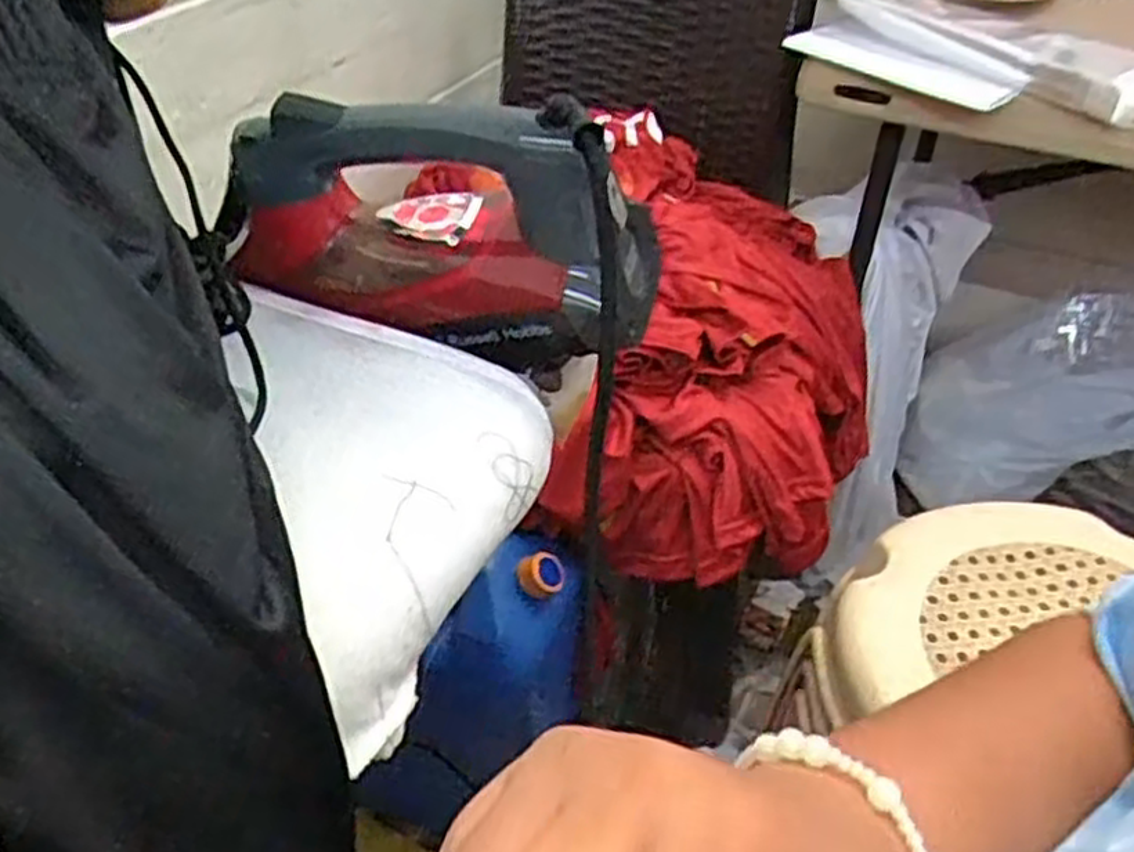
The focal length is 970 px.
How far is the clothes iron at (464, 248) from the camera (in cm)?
54.9
